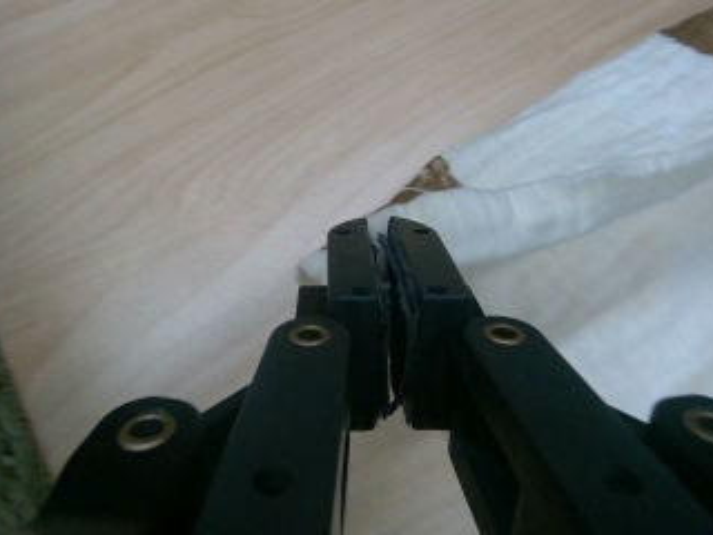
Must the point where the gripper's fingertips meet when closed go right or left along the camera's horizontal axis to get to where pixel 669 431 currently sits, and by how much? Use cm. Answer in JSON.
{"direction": "right", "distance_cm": 3.0}

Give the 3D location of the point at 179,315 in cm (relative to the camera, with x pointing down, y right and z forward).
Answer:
(1.6, -6.0, 16.2)

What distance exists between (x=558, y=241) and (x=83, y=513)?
163 mm

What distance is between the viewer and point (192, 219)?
0.579 ft

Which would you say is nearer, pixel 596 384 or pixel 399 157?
pixel 596 384

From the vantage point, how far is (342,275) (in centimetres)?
9.0

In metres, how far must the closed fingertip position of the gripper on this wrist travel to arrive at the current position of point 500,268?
0.071

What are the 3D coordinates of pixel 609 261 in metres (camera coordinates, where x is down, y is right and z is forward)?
(-0.002, 0.088, 0.170)

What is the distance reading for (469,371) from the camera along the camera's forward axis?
72 millimetres

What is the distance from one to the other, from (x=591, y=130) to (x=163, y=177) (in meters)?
0.164

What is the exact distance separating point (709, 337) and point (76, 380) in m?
0.207

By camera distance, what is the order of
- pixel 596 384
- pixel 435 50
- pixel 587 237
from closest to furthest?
pixel 596 384
pixel 587 237
pixel 435 50

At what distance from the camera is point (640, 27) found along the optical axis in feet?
0.713

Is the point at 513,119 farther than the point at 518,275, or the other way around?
the point at 513,119

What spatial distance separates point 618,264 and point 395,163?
0.087m

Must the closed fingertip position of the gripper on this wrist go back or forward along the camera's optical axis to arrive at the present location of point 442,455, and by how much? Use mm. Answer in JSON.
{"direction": "forward", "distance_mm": 32}

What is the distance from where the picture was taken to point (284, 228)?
17.5 cm

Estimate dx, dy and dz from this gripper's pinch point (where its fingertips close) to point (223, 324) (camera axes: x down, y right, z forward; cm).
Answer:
(1.3, -5.2, 4.8)

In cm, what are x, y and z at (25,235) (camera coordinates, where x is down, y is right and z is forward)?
(-1.2, -12.3, 17.4)

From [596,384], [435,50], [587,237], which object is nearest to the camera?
[596,384]

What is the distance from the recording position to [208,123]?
19.4cm

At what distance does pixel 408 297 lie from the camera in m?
0.090

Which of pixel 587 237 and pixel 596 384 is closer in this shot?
pixel 596 384

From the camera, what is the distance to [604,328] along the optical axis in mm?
161

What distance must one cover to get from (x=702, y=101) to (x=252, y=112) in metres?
0.178

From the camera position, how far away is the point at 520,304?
0.164 m

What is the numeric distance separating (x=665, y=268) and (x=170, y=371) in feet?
0.562
